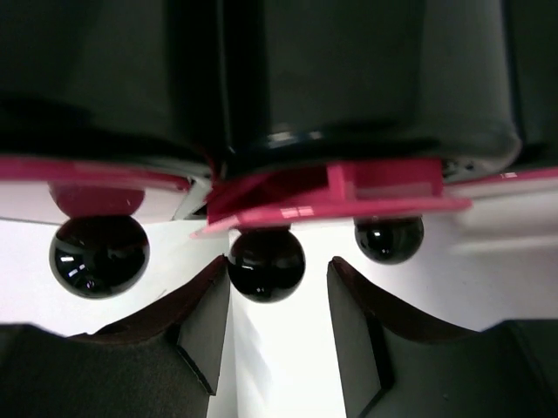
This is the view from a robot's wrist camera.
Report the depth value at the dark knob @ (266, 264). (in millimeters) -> 129 millimeters.
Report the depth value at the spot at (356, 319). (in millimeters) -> 92 millimeters.
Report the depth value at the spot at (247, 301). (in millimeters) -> 592 millimeters.
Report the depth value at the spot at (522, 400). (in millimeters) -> 35 millimeters.
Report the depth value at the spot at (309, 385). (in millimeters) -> 338 millimeters.
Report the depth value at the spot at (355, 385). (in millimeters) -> 94 millimeters.
